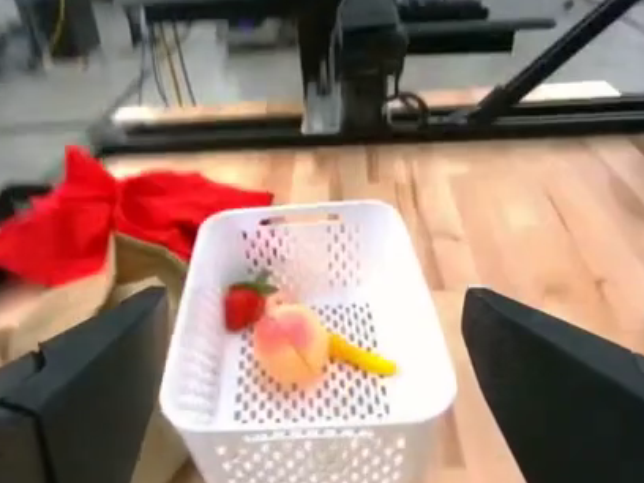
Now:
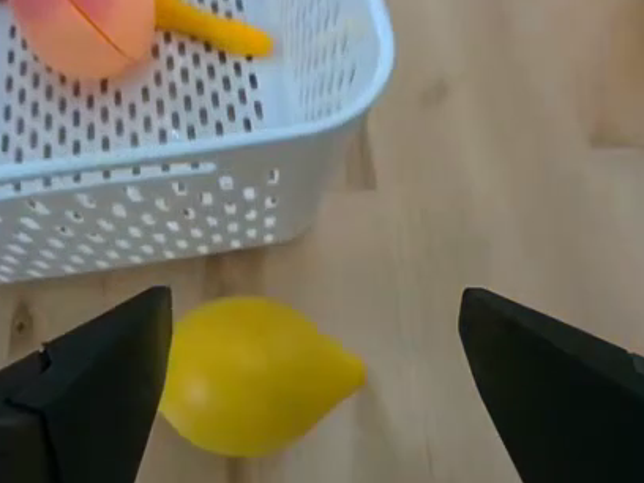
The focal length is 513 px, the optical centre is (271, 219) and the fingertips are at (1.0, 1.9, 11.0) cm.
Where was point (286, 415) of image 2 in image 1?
out of view
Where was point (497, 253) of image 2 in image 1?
out of view
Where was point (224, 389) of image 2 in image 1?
out of view
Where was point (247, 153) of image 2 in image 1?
[389, 430]
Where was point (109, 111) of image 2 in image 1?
[297, 402]
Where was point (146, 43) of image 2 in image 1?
[321, 364]
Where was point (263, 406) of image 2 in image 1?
out of view
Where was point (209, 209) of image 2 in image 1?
[365, 460]
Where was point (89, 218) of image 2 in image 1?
[304, 457]
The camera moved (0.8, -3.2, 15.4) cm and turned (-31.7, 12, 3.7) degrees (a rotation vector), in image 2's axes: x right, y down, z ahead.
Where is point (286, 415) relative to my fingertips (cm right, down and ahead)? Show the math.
In image 1: out of view, so can't triangulate
Depth ≈ 13.3 cm
Right of the camera = (x - centre x) * depth / focal length = (286 - 271) * 13.3 / 513 = 0.4 cm
Down from the camera = (y - centre y) * depth / focal length = (415 - 219) * 13.3 / 513 = 5.1 cm
From the fingertips = (right, down, depth) - fingertips = (0.4, 5.1, 13.3) - (1.0, 1.9, 11.0) = (-0.6, 3.2, 2.3) cm
Is that point where the fingertips would close? no
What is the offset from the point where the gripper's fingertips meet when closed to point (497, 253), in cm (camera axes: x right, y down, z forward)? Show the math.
In image 1: out of view, so can't triangulate
Depth ≈ 19.1 cm
Right of the camera = (x - centre x) * depth / focal length = (497 - 271) * 19.1 / 513 = 8.4 cm
Down from the camera = (y - centre y) * depth / focal length = (253 - 219) * 19.1 / 513 = 1.3 cm
From the fingertips = (right, down, depth) - fingertips = (8.4, 1.3, 19.1) - (1.0, 1.9, 11.0) = (7.4, -0.6, 8.1) cm
Is that point where the fingertips would close? no
